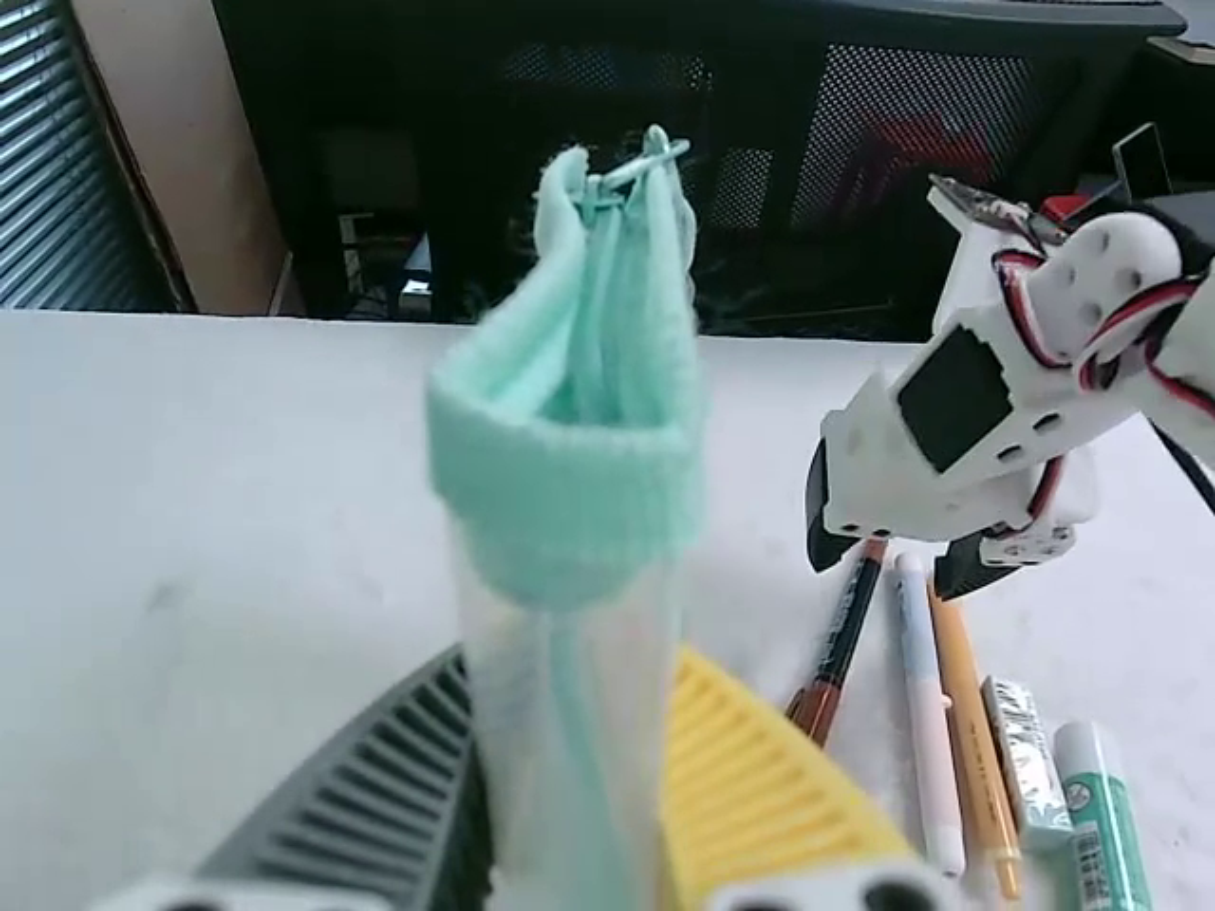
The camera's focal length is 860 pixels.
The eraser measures 0.018 metres across.
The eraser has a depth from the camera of 0.288 metres.
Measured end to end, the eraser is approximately 0.060 metres.
